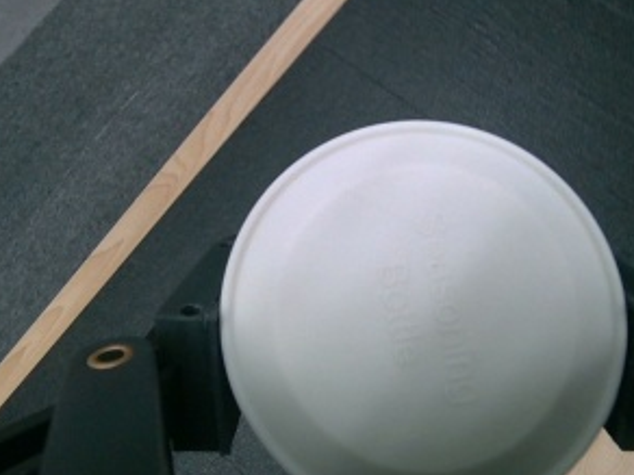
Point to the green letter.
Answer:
I don't see a green letter.
Point to the white lid.
Answer:
x=422, y=306
